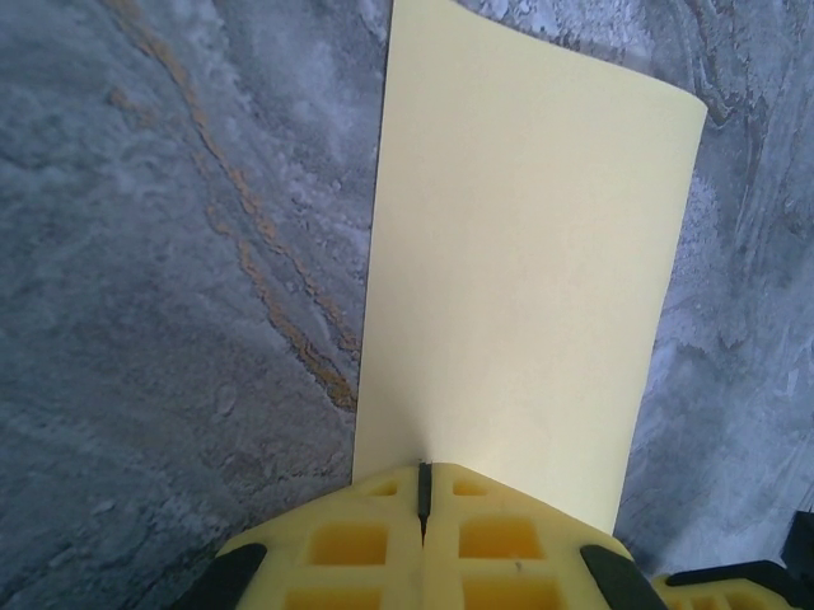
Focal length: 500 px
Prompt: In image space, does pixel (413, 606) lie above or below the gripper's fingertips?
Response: Below

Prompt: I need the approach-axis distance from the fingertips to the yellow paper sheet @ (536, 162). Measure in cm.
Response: 2.9 centimetres

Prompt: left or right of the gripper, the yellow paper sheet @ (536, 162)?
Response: Right

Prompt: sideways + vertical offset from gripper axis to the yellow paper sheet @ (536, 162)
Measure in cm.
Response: Right by 2.2 centimetres and up by 5.5 centimetres

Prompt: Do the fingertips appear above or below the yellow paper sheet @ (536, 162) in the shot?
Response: Below

